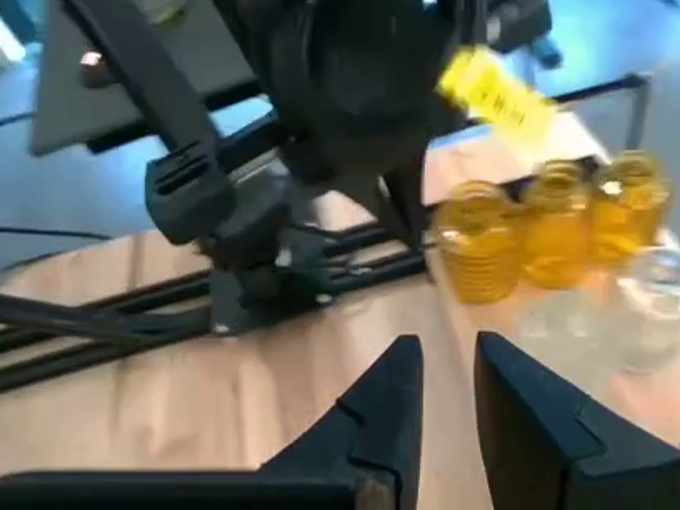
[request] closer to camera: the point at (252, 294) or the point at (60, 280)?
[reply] the point at (252, 294)
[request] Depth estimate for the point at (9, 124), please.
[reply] 273.5cm
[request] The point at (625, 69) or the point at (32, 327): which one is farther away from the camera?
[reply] the point at (625, 69)
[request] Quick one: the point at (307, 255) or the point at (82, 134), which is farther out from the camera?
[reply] the point at (82, 134)
